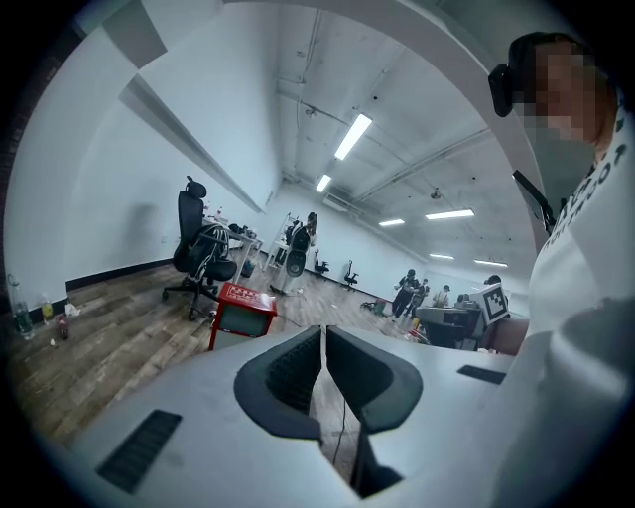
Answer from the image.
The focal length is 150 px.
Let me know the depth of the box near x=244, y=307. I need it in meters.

0.785 m

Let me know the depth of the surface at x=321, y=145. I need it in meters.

3.191 m

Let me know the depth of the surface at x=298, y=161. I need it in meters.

4.117 m

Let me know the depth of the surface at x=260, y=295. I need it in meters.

0.948 m

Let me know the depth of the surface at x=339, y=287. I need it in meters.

5.653 m

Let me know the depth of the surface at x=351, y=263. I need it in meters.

6.054 m

